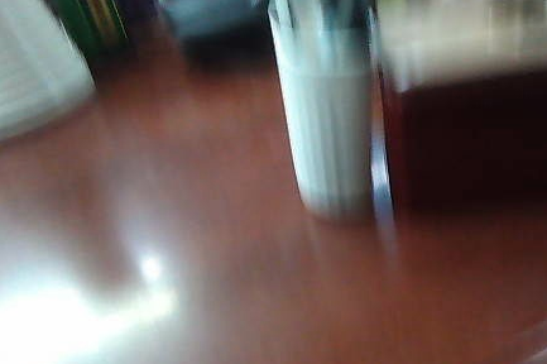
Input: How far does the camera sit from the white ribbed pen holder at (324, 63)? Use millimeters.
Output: 282
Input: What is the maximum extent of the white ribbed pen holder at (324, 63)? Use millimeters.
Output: 109
